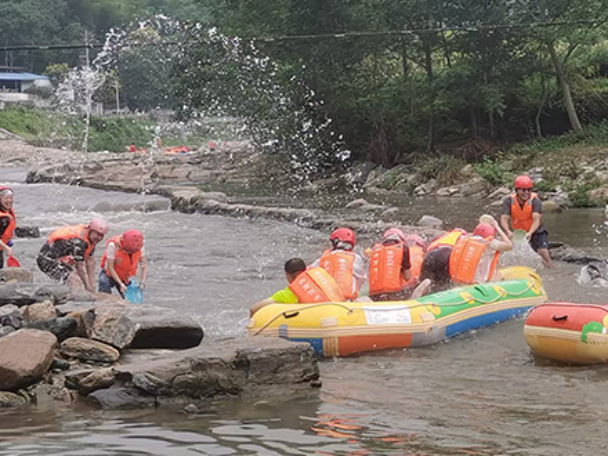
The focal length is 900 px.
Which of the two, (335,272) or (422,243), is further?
(422,243)

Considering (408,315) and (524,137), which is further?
(524,137)

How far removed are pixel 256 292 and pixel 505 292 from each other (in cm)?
360

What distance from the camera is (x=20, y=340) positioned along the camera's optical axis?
7359mm

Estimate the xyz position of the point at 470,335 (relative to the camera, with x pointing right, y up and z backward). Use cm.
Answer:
(177, -114, -948)

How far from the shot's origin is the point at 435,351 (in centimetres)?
880

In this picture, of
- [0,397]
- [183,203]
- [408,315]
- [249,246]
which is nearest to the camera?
[0,397]

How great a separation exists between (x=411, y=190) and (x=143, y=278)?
1726 cm

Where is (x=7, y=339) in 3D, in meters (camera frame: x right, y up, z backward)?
(-2.34, -0.88, -7.38)

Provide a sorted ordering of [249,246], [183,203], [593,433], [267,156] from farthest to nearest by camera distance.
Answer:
[267,156] → [183,203] → [249,246] → [593,433]

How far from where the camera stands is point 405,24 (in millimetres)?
28042

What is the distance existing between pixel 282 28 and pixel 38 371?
25.5 metres

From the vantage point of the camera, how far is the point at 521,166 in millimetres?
25147

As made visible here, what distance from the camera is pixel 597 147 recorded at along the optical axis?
79.9 feet

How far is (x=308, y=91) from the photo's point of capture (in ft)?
107

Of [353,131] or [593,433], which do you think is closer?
[593,433]

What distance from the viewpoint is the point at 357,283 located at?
9.60 m

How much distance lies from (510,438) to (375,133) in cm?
2645

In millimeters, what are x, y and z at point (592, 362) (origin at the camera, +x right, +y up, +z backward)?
(2601, -1220, -7957)

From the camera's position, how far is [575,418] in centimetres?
634

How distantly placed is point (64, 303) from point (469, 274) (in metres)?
4.50

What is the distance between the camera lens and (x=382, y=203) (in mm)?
23203

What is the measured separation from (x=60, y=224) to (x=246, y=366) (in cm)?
1441
